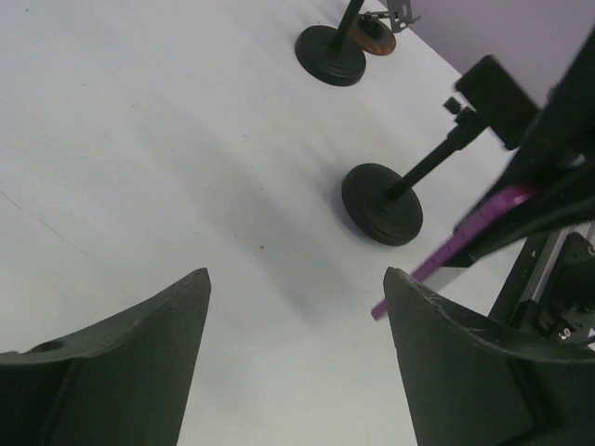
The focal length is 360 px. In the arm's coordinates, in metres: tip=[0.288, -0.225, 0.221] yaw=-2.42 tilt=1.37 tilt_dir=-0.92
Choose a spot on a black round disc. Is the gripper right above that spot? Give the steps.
Black round disc: pixel (391, 222)
Going straight down, the gripper lands at: (227, 348)
Gap right in the image ≈ 0.182 m
Gap up in the image ≈ 0.149 m
Image right, in the arm's axes = (cos(yaw), sin(yaw)) = (cos(-2.42), sin(-2.42)) = (-0.751, -0.661)
Image up, in the arm's axes = (-sin(yaw), cos(yaw)) = (0.661, -0.751)
Move = gap right × image right + gap up × image up = 0.182 × (-0.751, -0.661) + 0.149 × (0.661, -0.751) = (-0.038, -0.232) m
Goal = tip + move = (0.288, -0.225) + (-0.038, -0.232) = (0.250, -0.457) m
Distance to move = √((-0.038)² + (-0.232)²) = 0.235 m
Lined up (within 0.02 m)? 0.235 ≥ 0.02, so no
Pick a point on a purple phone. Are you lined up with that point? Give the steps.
Purple phone: pixel (513, 195)
Going straight down, the gripper lands at: (227, 348)
Gap right in the image ≈ 0.098 m
Gap up in the image ≈ 0.035 m
Image right, in the arm's axes = (cos(yaw), sin(yaw)) = (cos(-2.42), sin(-2.42)) = (-0.751, -0.661)
Image up, in the arm's axes = (-sin(yaw), cos(yaw)) = (0.661, -0.751)
Move = gap right × image right + gap up × image up = 0.098 × (-0.751, -0.661) + 0.035 × (0.661, -0.751) = (-0.050, -0.091) m
Goal = tip + move = (0.288, -0.225) + (-0.050, -0.091) = (0.238, -0.316) m
Distance to move = √((-0.050)² + (-0.091)²) = 0.104 m
Lined up (within 0.02 m)? 0.104 ≥ 0.02, so no
